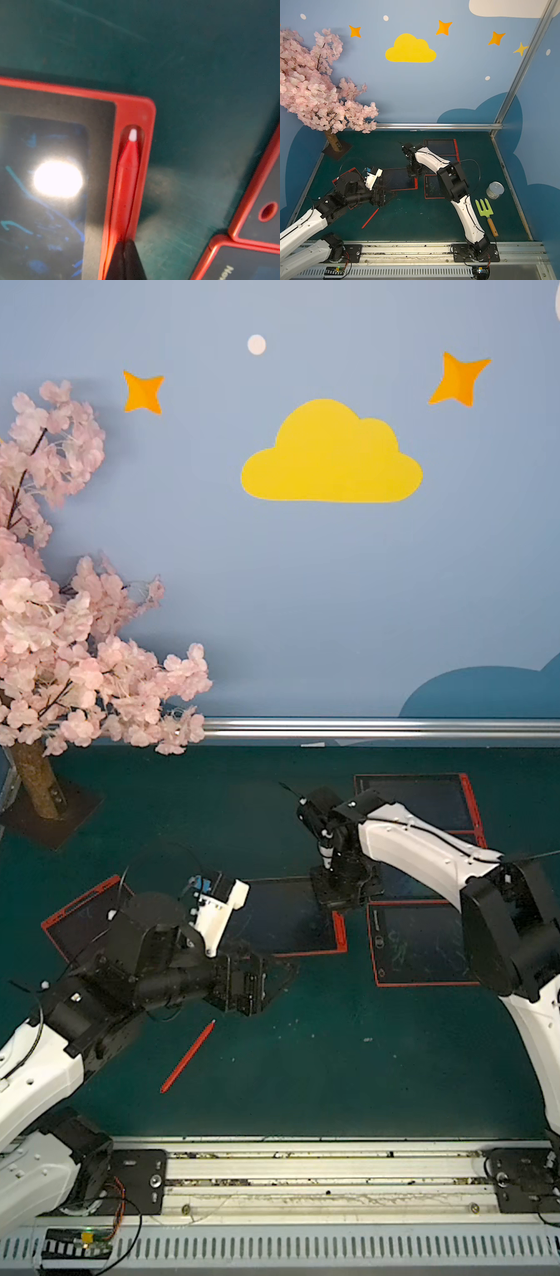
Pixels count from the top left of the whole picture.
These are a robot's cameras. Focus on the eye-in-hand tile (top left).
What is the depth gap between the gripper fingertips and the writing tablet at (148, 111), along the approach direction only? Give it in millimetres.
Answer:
8
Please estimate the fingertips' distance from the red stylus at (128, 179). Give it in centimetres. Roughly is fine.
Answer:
4
